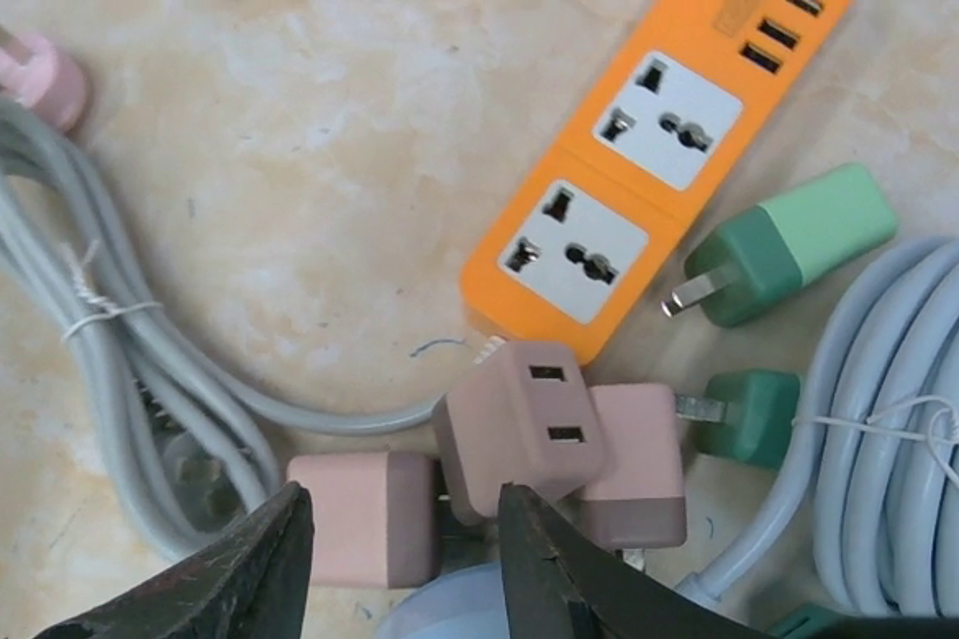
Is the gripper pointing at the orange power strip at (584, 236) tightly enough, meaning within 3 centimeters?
no
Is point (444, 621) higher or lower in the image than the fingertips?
Point (444, 621) is lower in the image.
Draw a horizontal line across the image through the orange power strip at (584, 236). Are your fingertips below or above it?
The fingertips appear below the orange power strip at (584, 236) in the image.
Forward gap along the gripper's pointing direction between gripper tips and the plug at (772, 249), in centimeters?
Still 7.6 centimeters.
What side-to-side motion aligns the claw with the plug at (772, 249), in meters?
Approximately 0.099 meters right.
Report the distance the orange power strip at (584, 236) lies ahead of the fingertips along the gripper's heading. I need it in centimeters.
9.2 centimeters from the fingertips.
